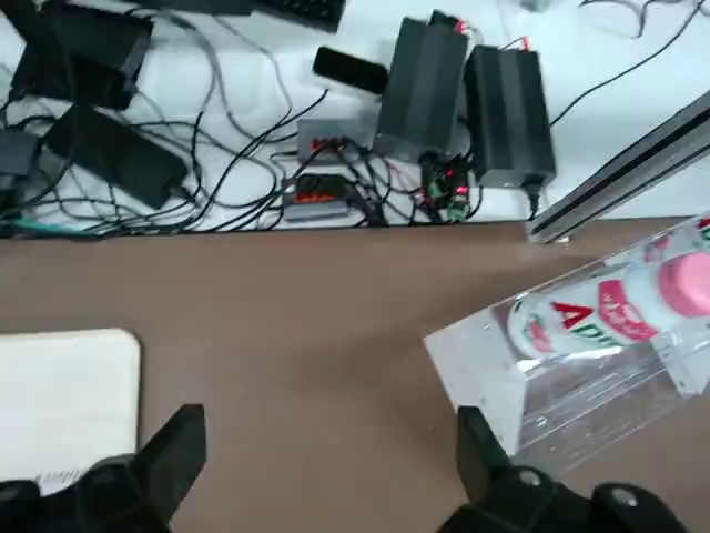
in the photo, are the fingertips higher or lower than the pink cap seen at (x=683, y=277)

lower

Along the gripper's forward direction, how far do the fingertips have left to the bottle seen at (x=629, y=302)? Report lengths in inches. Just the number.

5.8

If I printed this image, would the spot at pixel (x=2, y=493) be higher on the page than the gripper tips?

no

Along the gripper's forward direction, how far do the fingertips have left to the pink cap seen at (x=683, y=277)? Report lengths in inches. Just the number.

4.4

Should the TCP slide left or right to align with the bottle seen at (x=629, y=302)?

right

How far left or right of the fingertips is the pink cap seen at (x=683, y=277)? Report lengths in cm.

20.6 right

